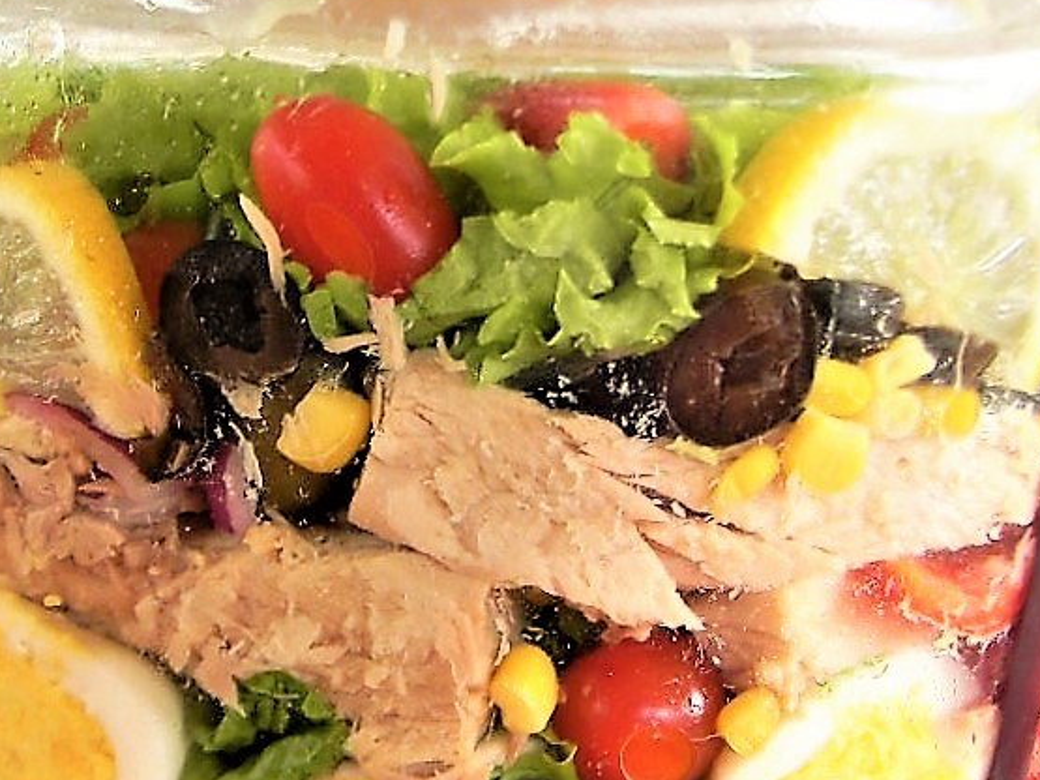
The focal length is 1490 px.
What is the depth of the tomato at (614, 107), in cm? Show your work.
Opposite edges: (496, 99), (692, 142)
Actual size ~ 2.5 cm
Size in pixels = sqrt((692 - 496)**2 + (142 - 99)**2) = 201 px
Distance = focal length * actual size / size in pixels = 1490 * 2.5 / 201 = 18.5 cm
